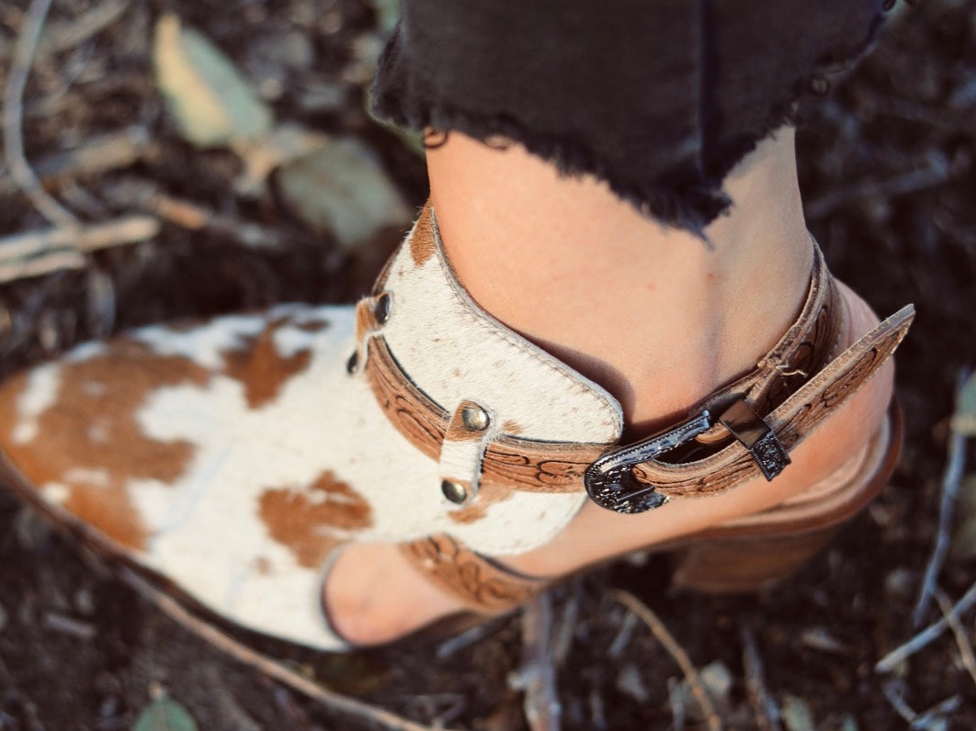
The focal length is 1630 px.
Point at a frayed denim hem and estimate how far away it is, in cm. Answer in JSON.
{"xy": [641, 189], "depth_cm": 34.2}
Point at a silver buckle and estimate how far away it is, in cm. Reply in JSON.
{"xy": [621, 461], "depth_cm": 40.8}
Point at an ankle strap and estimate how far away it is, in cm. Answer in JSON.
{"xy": [638, 465], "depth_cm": 40.9}
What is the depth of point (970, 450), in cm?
56.6
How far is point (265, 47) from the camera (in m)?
0.673
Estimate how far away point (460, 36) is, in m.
0.336
